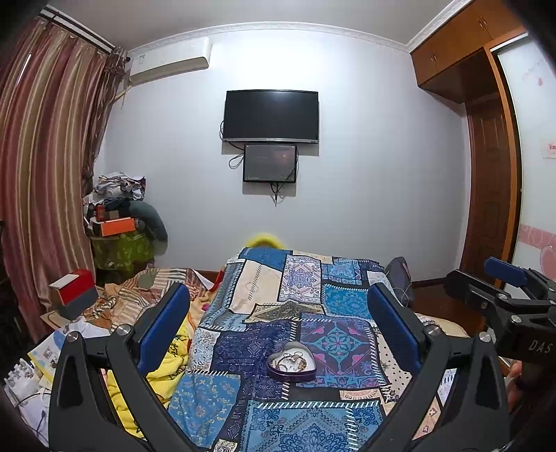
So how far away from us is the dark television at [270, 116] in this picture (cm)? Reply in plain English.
Seen from the camera, the dark television at [270, 116] lies at a depth of 146 centimetres.

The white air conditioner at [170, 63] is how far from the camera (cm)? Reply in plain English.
From the viewpoint of this photo, the white air conditioner at [170, 63] is 128 centimetres away.

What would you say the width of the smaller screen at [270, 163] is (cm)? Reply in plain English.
The span of the smaller screen at [270, 163] from edge to edge is 40 centimetres.

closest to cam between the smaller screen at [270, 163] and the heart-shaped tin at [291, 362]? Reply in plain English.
When the smaller screen at [270, 163] and the heart-shaped tin at [291, 362] are compared by distance to the camera, the closer is the heart-shaped tin.

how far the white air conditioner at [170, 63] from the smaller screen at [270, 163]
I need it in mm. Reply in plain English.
As the crow flies, the white air conditioner at [170, 63] to the smaller screen at [270, 163] is 1321 millimetres.

